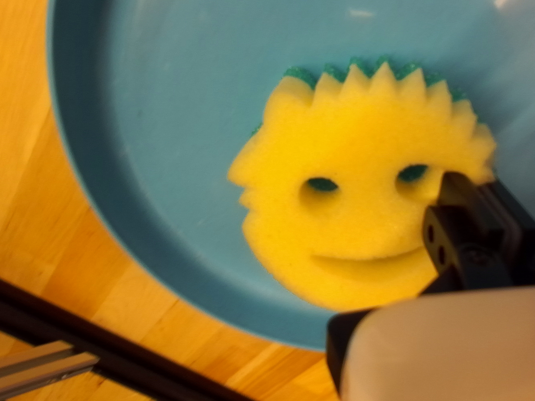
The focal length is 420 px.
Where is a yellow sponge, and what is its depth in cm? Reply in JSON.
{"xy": [355, 145], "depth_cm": 14.5}
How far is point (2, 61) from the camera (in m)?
0.18
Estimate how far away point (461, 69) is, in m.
0.17
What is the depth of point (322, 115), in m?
0.14
